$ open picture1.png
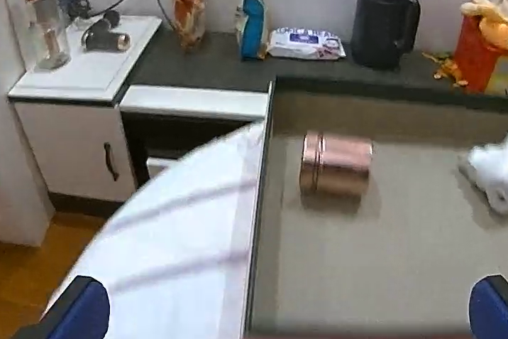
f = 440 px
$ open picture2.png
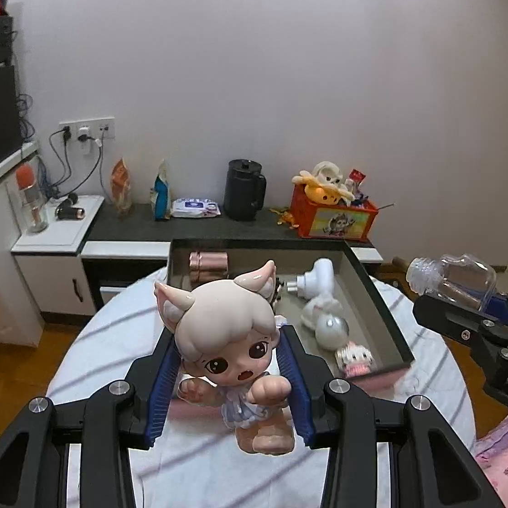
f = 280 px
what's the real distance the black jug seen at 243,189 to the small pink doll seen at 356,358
33.5 inches.
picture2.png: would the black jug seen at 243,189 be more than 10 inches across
No.
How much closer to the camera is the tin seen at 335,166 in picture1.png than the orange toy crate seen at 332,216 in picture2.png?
28.3 inches.
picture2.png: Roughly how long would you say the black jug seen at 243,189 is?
9.8 inches.
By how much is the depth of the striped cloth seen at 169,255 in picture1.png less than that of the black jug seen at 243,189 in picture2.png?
29.3 inches.
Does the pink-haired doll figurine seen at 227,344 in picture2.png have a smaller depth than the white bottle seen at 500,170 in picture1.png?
Yes.
